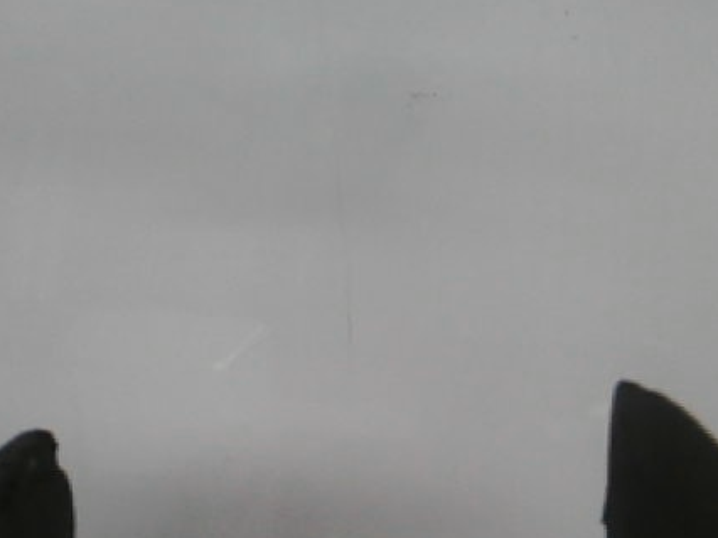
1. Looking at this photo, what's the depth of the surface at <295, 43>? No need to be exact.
About 28 cm.
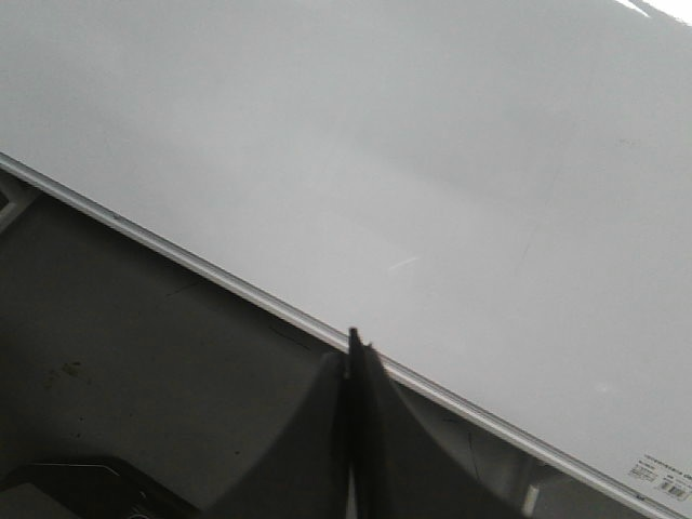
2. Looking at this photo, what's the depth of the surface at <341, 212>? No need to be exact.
About 43 cm.
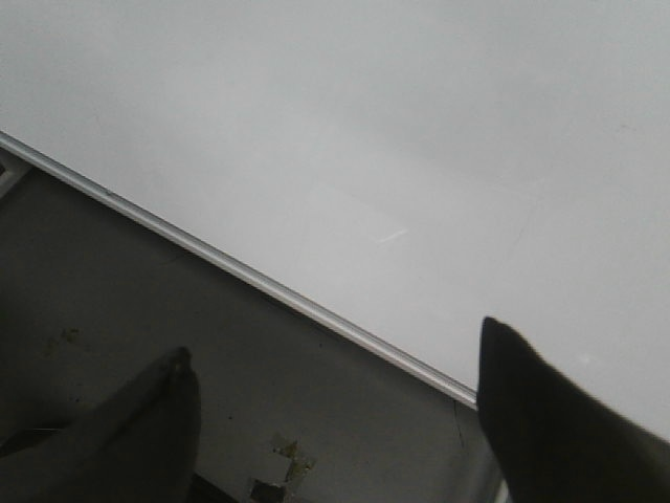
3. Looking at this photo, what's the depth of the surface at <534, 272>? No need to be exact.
About 38 cm.
